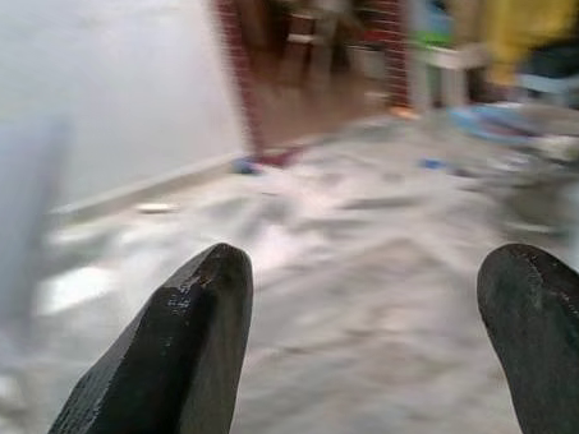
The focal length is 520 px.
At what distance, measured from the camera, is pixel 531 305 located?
7.8cm

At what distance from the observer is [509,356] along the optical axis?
3.47 inches

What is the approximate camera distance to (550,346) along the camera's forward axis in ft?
0.234

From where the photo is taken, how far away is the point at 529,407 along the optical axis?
0.079 meters

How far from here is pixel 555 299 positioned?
72mm

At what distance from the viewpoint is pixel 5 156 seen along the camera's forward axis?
88.4 centimetres

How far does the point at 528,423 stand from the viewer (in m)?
0.080

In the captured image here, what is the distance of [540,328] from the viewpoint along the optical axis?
2.94 inches
